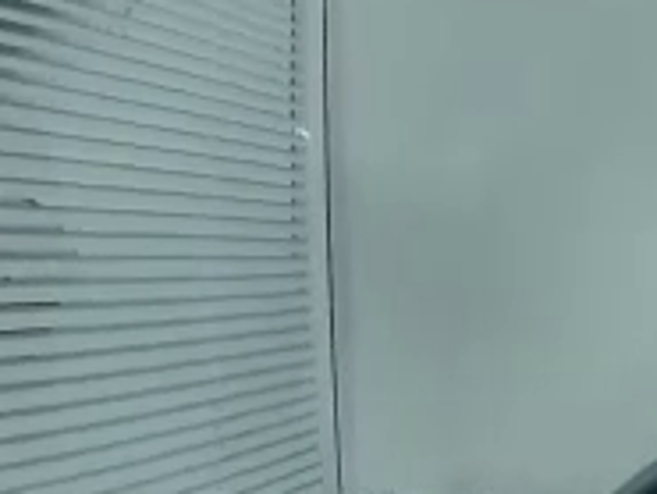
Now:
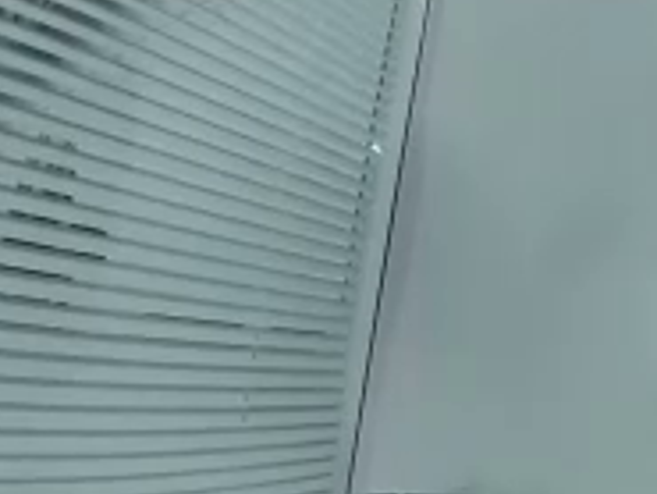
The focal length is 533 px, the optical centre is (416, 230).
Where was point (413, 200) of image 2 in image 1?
[353, 185]
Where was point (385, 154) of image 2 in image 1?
[318, 143]
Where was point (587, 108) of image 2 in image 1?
[515, 74]
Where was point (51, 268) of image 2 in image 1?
[7, 325]
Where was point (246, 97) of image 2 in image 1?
[166, 118]
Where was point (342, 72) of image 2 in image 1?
[262, 69]
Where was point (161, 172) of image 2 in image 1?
[93, 213]
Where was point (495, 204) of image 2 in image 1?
[434, 180]
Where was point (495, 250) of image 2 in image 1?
[439, 227]
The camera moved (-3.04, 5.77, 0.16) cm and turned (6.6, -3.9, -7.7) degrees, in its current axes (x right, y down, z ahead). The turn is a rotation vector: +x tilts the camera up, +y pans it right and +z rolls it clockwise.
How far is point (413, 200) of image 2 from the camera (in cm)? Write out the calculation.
Same point in image 1: (353, 185)
Lens distortion: small
Without the rotation = (353, 185) rotated by (-6.6, 3.9, 7.7) degrees = (392, 241)
Disparity in y = 241 - 200 = 41 px
Pixels from centre = 241 - 230 = 11 px
Depth = (focal length * move down - pixels from centre * move ahead) / disparity = (533 * 5.77 - 11 * 0.16) / 41 = (3075.41 - 1.76) / 41 = 3073.65 / 41 = 75.0 cm
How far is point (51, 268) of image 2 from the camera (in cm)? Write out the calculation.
Same point in image 1: (7, 325)
Lens distortion: too large to triangulate
Depth ≈ 42.0 cm
